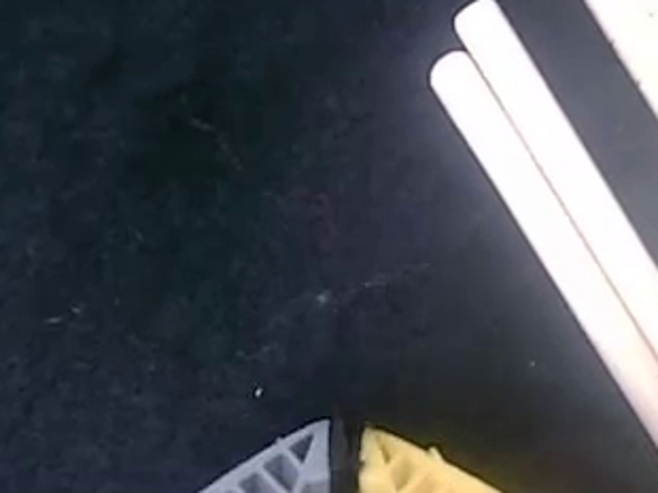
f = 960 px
How far away does the surface at (177, 88) sit from the point where this was shot?
[A] 3in
[B] 5in
[C] 1in
B
Compute the depth of the surface at (283, 241) in camera coordinates.
[A] 3in
[B] 5in
B
Tell me the distance from the viewpoint to the surface at (376, 283).
[A] 2in
[B] 5in
B
